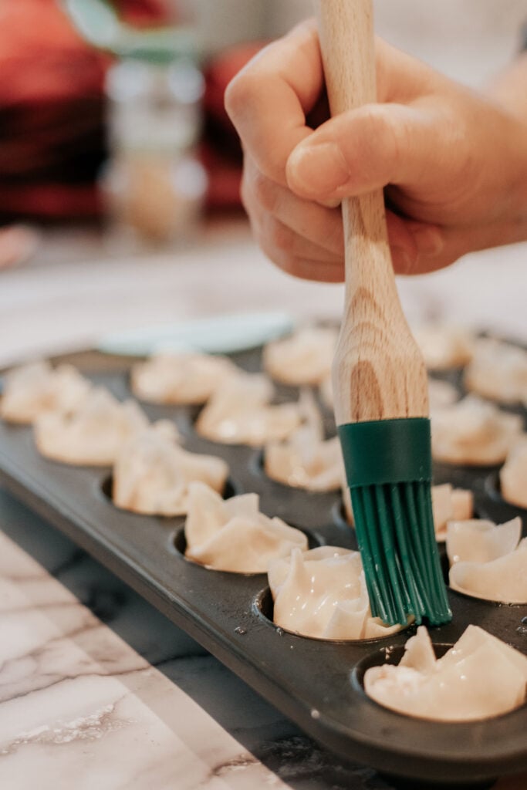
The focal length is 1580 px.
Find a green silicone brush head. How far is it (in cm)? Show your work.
Location: (395, 518)
Opposite edges: (380, 420), (416, 621)
Apparent size = √((416 − 380)² + (621 − 420)²) = 204 px
True size ≈ 7.1 cm
Distance = focal length × true size ÷ apparent size = 1580 × 7.1 ÷ 204 = 55.0 cm
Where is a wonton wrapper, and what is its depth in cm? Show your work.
Location: (323, 595)
Opposite edges: (269, 566), (393, 633)
Apparent size = √((393 − 269)² + (633 − 566)²) = 141 px
True size ≈ 5.1 cm
Distance = focal length × true size ÷ apparent size = 1580 × 5.1 ÷ 141 = 57.1 cm
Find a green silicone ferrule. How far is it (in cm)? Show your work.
Location: (386, 451)
Opposite edges: (342, 454), (430, 449)
Apparent size = √((430 − 342)² + (454 − 449)²) = 88 px
True size ≈ 3.0 cm
Distance = focal length × true size ÷ apparent size = 1580 × 3.0 ÷ 88 = 53.9 cm
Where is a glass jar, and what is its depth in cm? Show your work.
Location: (155, 148)
Opposite edges: (155, 242), (157, 53)
Apparent size = √((157 − 155)² + (242 − 53)²) = 189 px
True size ≈ 14.2 cm
Distance = focal length × true size ÷ apparent size = 1580 × 14.2 ÷ 189 = 118.7 cm
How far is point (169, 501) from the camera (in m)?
0.655
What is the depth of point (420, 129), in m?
0.586
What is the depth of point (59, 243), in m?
1.244
